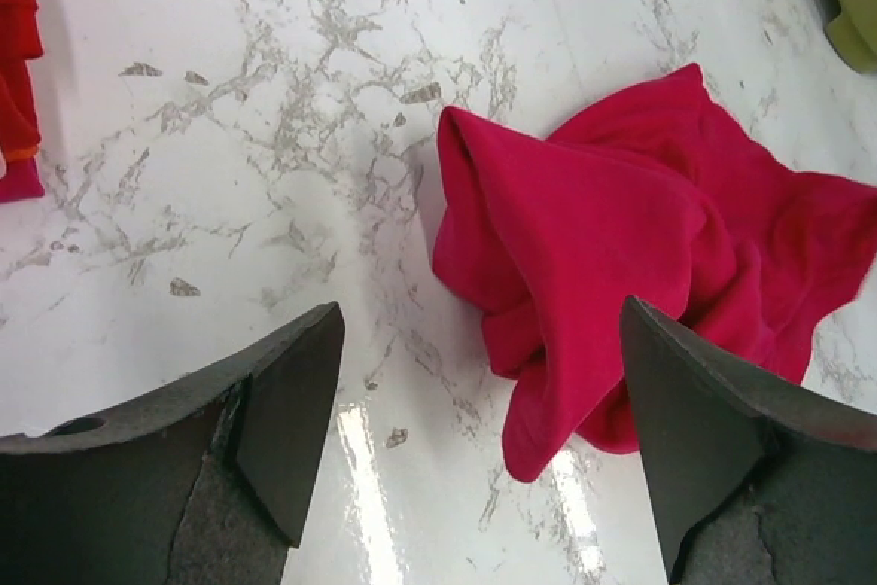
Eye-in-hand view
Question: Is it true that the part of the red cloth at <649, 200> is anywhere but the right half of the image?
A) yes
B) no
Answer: B) no

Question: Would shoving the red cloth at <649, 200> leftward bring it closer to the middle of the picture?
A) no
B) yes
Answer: B) yes

